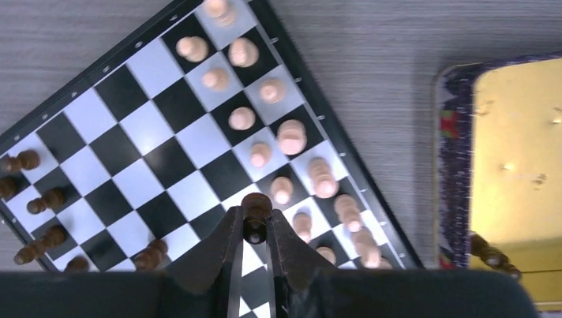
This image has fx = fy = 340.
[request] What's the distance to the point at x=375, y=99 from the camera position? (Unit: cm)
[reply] The depth is 26.3cm.
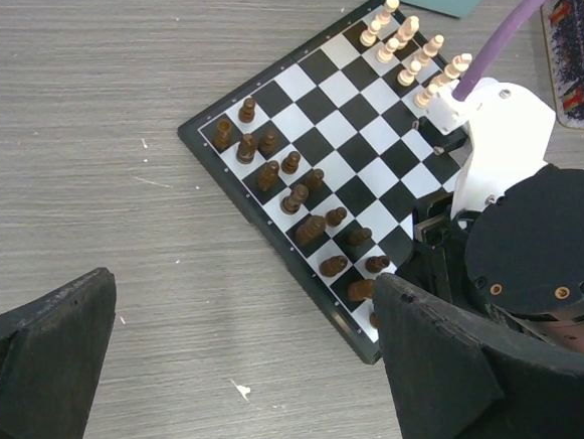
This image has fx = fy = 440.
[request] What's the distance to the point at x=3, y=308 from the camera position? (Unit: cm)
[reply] The depth is 34.3cm.
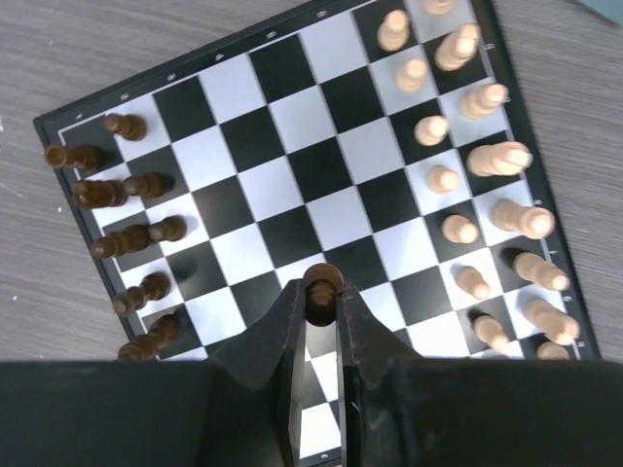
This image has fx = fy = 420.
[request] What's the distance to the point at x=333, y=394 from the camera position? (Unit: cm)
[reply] The depth is 27.2cm.
